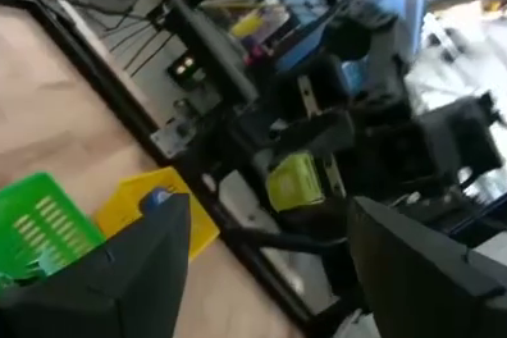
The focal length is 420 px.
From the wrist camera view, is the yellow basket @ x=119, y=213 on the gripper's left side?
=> yes
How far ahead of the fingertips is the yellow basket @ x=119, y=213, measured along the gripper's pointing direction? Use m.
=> about 0.317 m
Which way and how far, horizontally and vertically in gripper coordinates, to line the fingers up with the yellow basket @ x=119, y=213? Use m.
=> left by 0.140 m, down by 0.182 m
